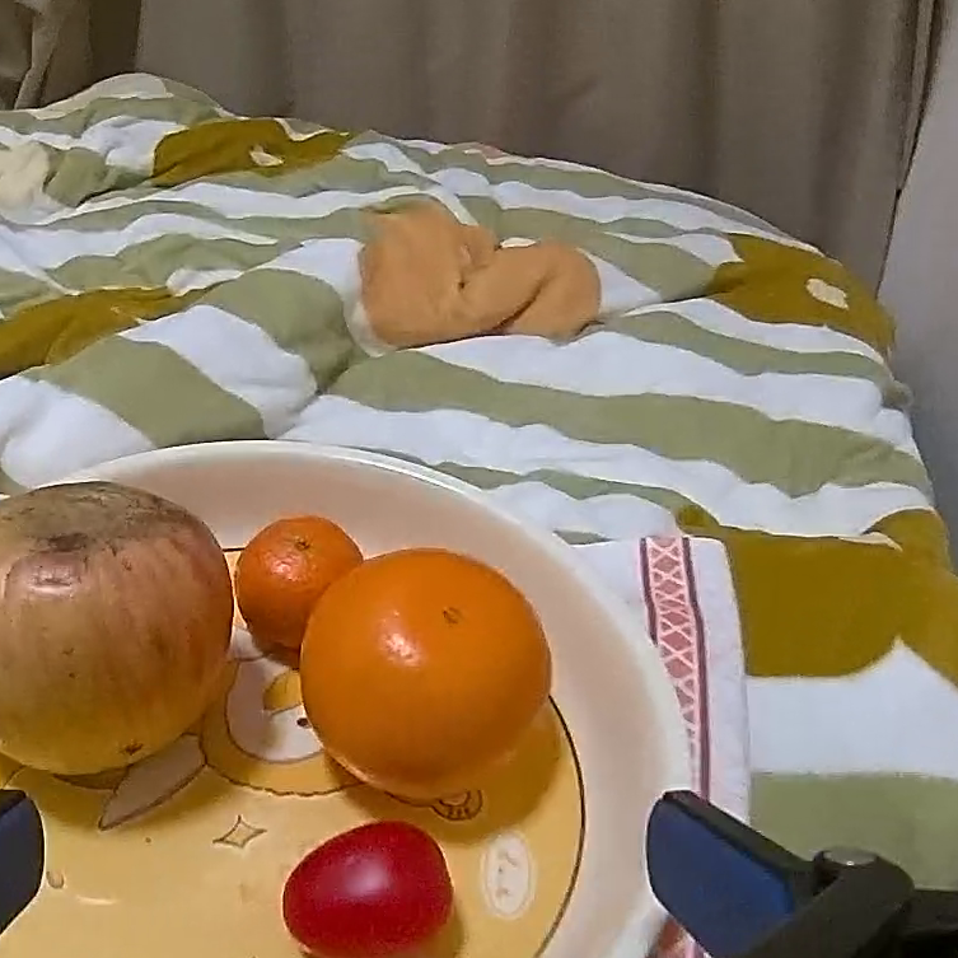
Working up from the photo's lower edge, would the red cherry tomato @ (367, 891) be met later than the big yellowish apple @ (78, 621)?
no
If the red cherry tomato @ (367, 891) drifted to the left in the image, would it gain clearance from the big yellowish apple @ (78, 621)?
no
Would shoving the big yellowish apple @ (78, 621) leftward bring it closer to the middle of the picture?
no
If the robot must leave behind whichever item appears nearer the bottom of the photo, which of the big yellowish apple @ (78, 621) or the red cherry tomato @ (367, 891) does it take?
the big yellowish apple
